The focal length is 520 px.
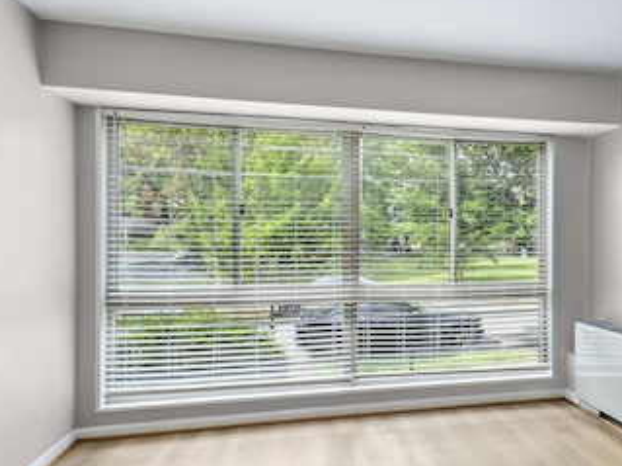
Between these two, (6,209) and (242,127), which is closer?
(6,209)

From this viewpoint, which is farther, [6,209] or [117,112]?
[117,112]

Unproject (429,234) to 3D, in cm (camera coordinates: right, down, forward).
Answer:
(99, 2, 415)

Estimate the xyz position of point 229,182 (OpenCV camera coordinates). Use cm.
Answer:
(-54, -37, 403)

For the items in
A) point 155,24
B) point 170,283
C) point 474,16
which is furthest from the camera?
point 170,283

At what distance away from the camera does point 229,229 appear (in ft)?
13.2

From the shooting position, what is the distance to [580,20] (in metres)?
2.80

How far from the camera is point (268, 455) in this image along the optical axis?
3.41 meters

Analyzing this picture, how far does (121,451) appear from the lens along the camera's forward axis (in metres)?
3.70

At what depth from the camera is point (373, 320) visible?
13.6ft

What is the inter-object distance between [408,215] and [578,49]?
1739 millimetres

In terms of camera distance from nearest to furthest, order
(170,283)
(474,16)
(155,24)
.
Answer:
(474,16)
(155,24)
(170,283)

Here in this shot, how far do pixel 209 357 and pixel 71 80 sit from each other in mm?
2005

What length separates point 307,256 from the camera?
4.09 metres

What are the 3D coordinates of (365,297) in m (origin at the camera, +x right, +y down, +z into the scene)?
(0.46, 0.51, 4.12)

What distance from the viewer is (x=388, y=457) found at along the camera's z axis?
3208 millimetres

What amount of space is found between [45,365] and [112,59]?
6.11ft

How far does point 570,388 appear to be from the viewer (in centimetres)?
406

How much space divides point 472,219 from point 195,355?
7.72 feet

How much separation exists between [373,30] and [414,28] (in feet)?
0.83

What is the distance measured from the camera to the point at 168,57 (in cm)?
349

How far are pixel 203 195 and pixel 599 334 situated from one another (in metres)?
3.06
